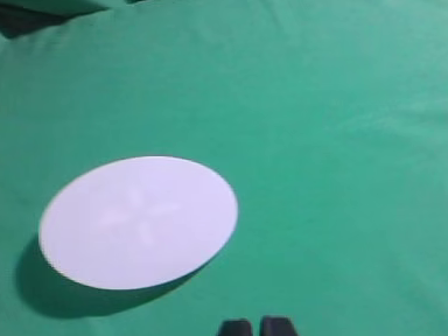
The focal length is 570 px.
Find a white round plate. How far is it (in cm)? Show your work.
Location: (139, 222)
Edges: (41, 222), (236, 222)
Span in the image = 236 − 41 = 195 px
True span ≈ 11.9 cm
Distance from the camera = focal length × true span ÷ span in the image = 570 × 11.9 ÷ 195 = 34.8 cm
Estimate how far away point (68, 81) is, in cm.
53.7
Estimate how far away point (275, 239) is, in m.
0.32
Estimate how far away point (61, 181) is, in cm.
41.0
